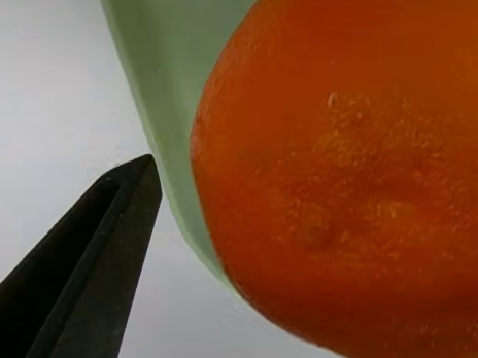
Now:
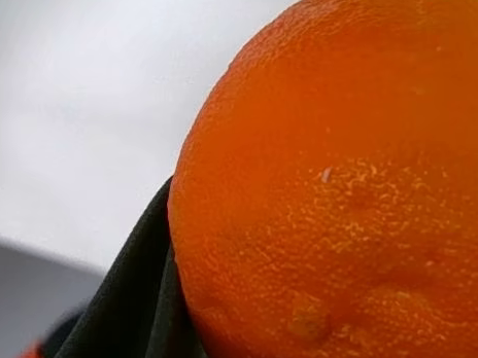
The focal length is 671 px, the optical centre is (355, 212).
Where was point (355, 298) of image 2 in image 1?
moved
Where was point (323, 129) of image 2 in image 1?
moved
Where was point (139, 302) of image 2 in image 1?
on the gripper
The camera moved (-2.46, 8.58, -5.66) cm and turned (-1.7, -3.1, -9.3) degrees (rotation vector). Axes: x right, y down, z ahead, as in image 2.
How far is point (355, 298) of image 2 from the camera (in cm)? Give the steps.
In image 1: it moved, so can't triangulate
Depth by eye ≈ 7.2 cm
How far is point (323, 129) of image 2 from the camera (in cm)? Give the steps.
In image 1: it moved, so can't triangulate
Depth by eye ≈ 7.2 cm
